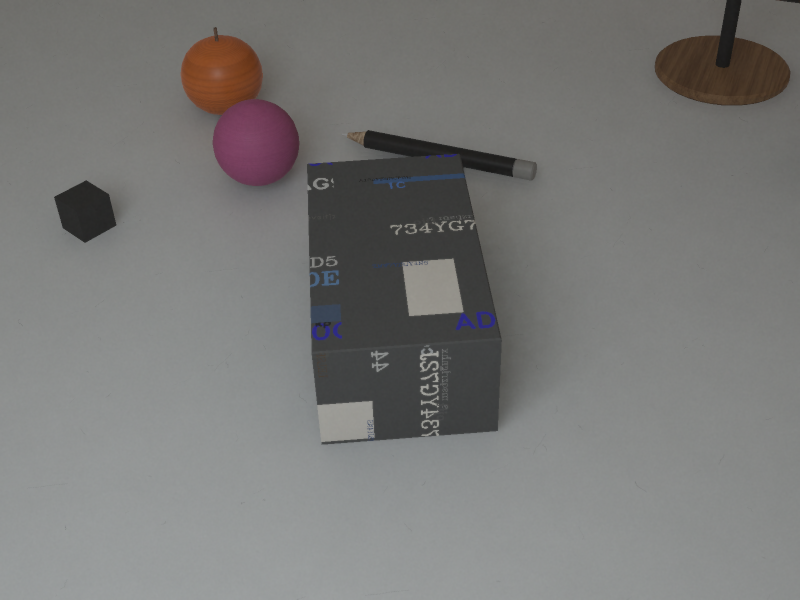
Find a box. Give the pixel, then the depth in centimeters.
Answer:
[399, 302], 54.3 centimeters

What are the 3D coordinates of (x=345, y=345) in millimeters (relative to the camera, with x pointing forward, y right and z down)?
(520, -26, 22)

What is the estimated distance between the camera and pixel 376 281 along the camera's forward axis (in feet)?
1.825

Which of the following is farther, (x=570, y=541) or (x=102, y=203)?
(x=102, y=203)

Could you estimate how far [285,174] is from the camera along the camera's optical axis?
73.1 cm

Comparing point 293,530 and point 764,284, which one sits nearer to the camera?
point 293,530

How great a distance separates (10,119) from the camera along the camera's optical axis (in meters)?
0.820

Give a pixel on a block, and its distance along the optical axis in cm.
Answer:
(85, 211), 68.7 cm

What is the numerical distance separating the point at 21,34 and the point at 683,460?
0.678 m

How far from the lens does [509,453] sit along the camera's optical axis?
55.1 cm

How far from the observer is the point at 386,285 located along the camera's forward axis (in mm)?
553

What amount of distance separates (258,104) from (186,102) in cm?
14.1

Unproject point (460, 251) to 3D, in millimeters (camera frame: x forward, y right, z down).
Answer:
(573, 32, -26)

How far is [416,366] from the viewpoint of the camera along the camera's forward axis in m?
0.527

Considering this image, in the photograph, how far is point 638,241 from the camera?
683mm

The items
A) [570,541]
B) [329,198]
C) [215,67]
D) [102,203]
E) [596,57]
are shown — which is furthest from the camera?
[596,57]

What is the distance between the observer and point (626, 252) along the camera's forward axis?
2.214ft

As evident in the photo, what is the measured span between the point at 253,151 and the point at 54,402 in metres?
0.212

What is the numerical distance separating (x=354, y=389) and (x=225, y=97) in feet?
1.088
